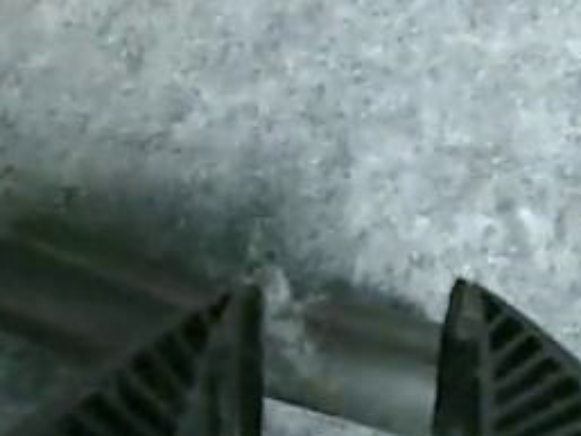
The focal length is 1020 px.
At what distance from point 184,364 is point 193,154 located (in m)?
0.061

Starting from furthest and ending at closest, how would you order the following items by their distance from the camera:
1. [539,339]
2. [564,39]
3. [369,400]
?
[564,39], [369,400], [539,339]

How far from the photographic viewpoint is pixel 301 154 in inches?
6.67

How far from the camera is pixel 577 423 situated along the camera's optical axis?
10.5cm

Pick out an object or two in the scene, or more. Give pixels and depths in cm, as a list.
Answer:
- long sleeve (353, 367): 15.1 cm

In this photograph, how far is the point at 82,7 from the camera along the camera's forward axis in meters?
0.174

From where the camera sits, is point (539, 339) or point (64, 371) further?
point (64, 371)

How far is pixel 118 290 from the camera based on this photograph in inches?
6.05

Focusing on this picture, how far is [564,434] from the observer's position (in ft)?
0.342

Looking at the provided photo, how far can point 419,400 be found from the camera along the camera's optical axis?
15.1 centimetres

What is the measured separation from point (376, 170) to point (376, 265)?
0.052 feet

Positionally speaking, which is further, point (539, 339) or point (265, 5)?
point (265, 5)

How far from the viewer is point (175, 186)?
0.554 ft

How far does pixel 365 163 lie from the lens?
16.9 centimetres

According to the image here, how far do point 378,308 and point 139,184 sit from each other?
45 millimetres

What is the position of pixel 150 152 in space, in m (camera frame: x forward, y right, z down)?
(0.170, -0.023, -0.011)

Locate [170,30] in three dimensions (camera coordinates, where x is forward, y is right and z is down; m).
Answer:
(0.173, -0.021, -0.032)
